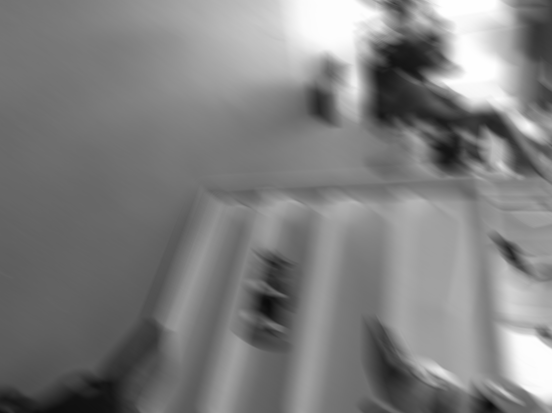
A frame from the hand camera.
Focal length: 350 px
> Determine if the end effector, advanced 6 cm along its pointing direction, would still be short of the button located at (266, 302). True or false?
true
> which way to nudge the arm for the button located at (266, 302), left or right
left
